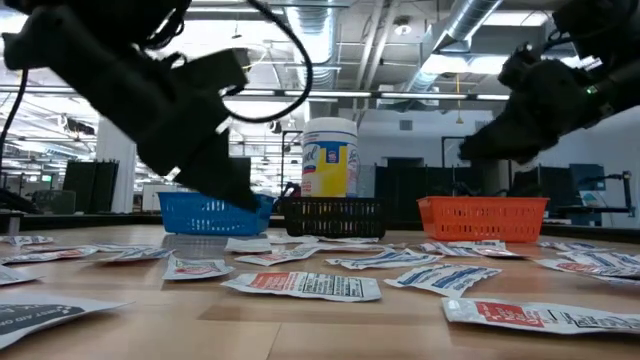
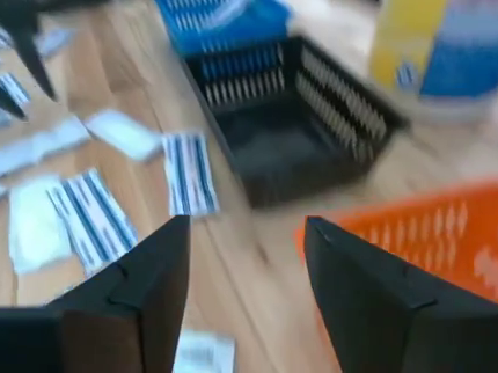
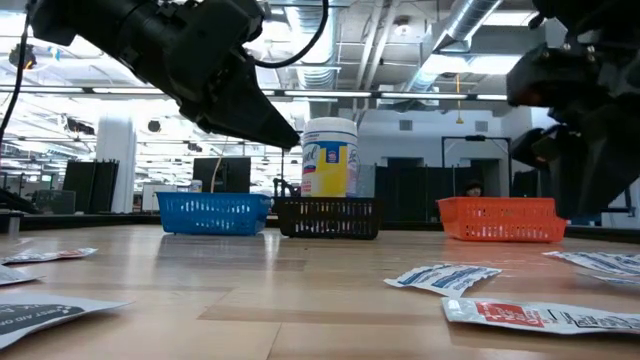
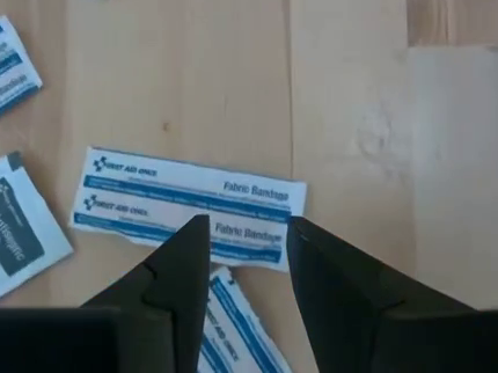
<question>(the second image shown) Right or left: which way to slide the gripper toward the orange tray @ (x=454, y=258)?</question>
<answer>I'm going with right.</answer>
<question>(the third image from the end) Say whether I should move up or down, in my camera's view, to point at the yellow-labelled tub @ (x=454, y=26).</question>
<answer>Needs to go up.</answer>
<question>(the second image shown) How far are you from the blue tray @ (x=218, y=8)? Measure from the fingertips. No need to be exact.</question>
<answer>41 cm in a straight line.</answer>
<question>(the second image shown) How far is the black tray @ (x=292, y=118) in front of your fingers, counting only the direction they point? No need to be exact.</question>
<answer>Estimated 22 cm.</answer>
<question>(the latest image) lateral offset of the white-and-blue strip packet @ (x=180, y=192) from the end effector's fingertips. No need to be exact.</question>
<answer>2 cm to the left, approximately.</answer>
